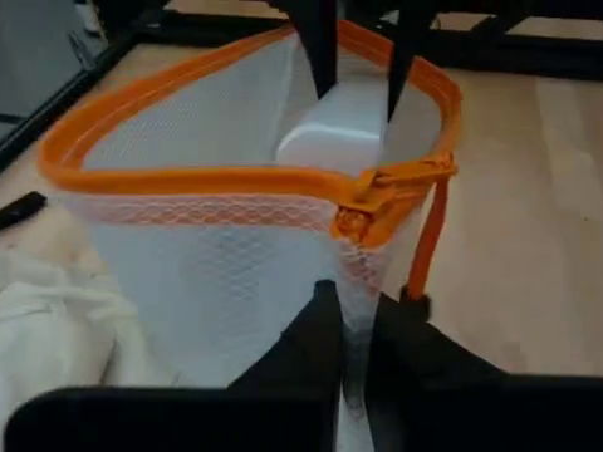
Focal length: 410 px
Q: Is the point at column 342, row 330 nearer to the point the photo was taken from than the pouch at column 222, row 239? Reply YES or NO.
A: YES
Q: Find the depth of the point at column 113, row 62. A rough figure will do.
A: 25 inches
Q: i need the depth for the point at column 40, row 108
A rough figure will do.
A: 21 inches
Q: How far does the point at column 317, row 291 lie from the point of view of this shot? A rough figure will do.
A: 4 inches
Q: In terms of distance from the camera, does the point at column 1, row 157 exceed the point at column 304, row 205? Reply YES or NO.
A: YES
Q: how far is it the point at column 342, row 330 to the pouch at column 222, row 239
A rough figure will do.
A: 2 inches
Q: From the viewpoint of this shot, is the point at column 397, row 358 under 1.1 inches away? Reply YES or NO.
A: NO
